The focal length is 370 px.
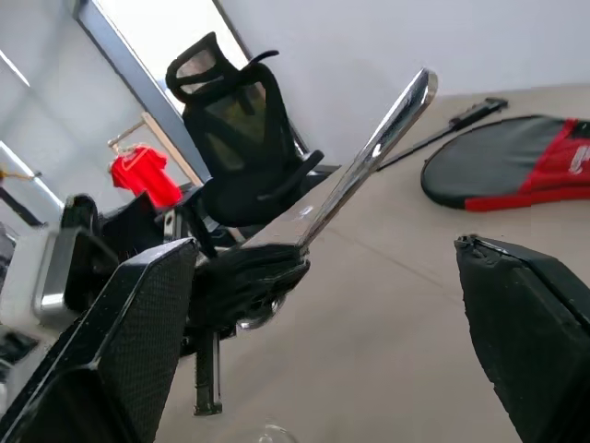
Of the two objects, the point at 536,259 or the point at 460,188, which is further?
the point at 460,188

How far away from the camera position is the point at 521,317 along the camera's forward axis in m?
0.070

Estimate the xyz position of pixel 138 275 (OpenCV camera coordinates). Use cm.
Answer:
(-3.0, 1.0, 7.2)

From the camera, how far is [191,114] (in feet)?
3.693

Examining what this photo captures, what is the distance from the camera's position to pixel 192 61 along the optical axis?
3.421 ft

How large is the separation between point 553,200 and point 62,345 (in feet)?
1.361

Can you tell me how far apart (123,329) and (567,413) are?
7.6 cm

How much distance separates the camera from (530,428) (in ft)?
0.226

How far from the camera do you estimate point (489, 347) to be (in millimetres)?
82

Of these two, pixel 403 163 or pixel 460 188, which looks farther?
pixel 403 163

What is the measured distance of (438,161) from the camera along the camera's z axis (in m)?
0.496

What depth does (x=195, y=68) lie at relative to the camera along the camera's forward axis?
3.445 feet

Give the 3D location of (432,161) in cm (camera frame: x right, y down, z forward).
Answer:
(19.6, -8.4, 50.4)

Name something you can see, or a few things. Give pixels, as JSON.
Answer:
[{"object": "office chair", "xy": [243, 148]}]

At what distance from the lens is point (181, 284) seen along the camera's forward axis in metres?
0.090

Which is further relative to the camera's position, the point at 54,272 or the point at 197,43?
the point at 197,43
